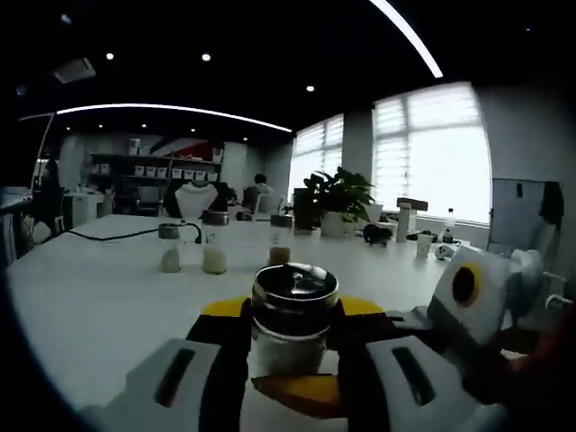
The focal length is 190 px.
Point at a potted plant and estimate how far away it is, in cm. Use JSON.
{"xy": [340, 195], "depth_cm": 91.8}
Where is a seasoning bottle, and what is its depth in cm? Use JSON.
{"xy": [214, 220], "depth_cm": 32.8}
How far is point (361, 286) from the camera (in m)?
0.349
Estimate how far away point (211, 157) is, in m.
4.718
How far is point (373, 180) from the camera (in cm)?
253.4
